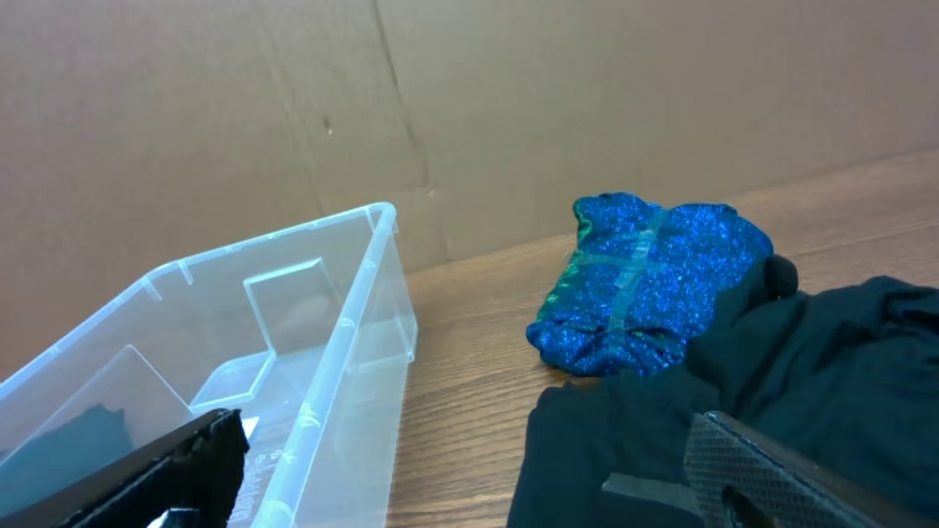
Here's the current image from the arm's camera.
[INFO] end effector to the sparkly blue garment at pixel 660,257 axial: 11.8 in
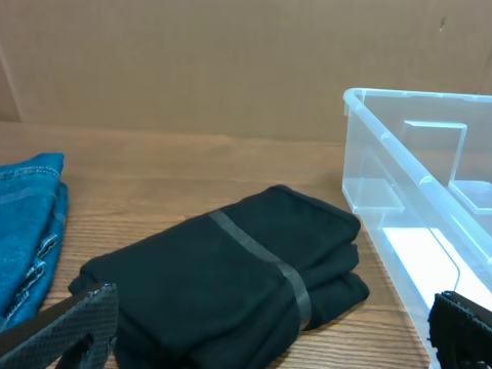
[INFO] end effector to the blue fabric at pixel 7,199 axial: 8.5 in
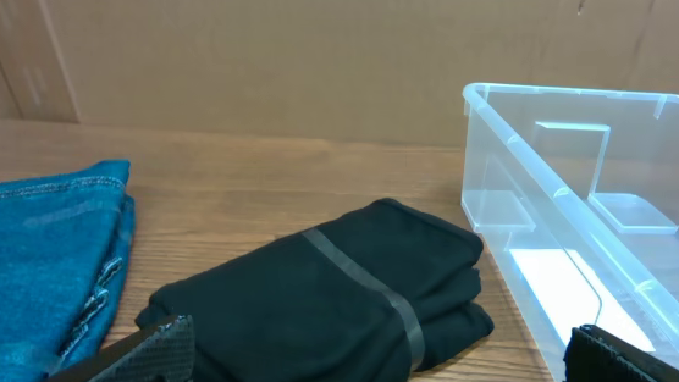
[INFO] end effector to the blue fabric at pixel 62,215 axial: 8.5 in
